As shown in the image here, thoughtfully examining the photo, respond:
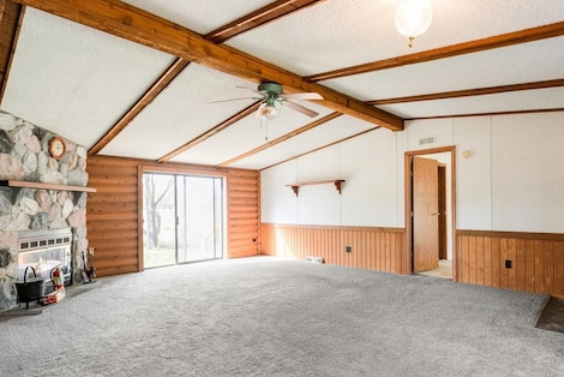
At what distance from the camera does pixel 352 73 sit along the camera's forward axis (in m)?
3.91

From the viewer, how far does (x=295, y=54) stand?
140 inches

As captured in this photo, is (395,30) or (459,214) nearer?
(395,30)

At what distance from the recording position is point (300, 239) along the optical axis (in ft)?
26.6

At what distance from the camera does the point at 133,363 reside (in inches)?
111

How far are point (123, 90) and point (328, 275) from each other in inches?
162

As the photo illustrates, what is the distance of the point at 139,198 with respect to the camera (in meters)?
7.12

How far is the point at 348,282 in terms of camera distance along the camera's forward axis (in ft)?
18.1

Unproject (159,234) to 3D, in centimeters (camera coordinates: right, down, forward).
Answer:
(-291, 113, 877)

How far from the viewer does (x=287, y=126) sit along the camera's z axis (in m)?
6.10

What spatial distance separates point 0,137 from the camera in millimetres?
4611

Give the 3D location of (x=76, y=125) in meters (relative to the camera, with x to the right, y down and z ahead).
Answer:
(-2.79, -0.85, 5.20)

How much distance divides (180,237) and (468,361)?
261 inches

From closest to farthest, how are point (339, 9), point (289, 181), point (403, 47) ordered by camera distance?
point (339, 9)
point (403, 47)
point (289, 181)

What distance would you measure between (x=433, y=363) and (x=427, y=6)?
2.50 m

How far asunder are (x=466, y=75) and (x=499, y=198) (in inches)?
92.0

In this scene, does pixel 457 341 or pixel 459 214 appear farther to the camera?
pixel 459 214

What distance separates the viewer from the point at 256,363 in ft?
8.90

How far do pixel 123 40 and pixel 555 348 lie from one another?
177 inches

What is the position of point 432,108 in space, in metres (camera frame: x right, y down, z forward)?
(2.23, -1.17, 5.19)

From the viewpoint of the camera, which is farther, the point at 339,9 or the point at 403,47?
the point at 403,47

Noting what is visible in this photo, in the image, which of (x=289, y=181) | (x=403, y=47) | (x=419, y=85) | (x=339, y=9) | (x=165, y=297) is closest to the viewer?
(x=339, y=9)

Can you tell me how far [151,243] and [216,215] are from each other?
1.72 metres
